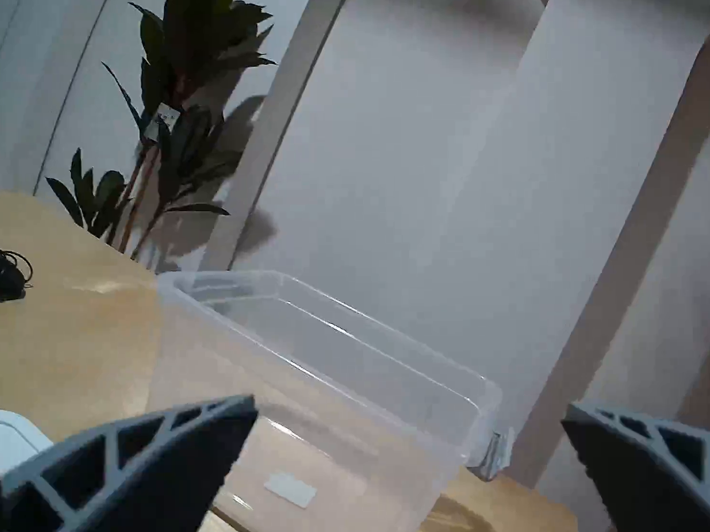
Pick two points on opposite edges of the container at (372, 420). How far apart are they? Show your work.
Real size ≈ 23.2 cm
Edges: (235, 522), (352, 308)
Apparent size = √((352 − 235)² + (522 − 308)²) = 244 px
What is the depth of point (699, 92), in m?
1.487
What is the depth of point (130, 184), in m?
1.555
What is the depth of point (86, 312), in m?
0.573
